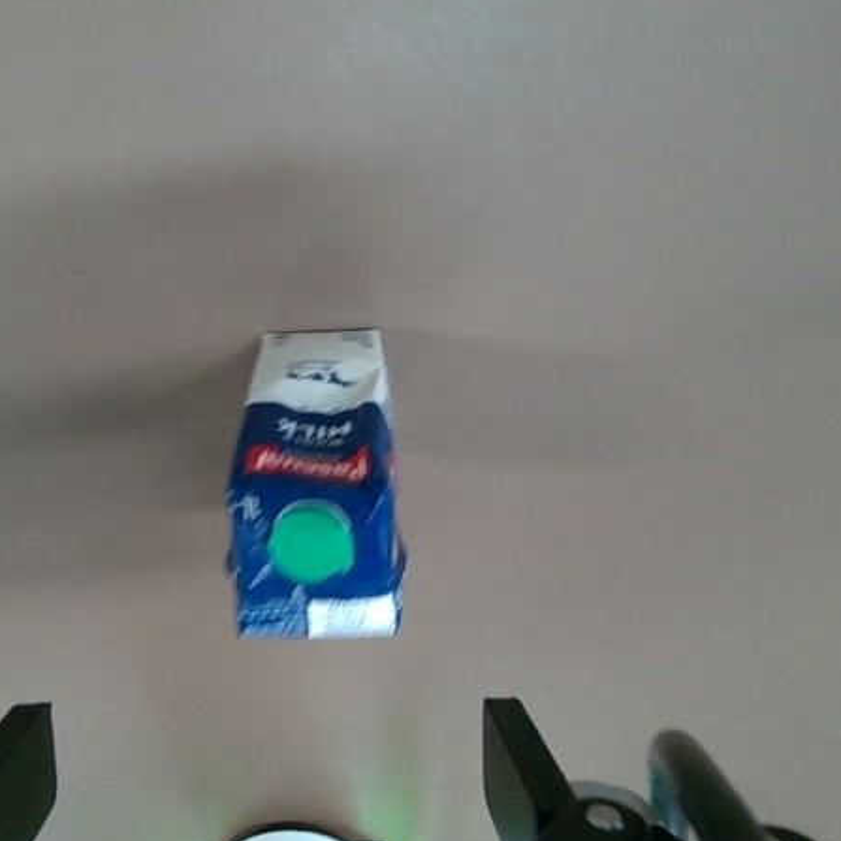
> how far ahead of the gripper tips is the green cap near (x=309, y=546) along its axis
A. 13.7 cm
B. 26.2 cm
A. 13.7 cm
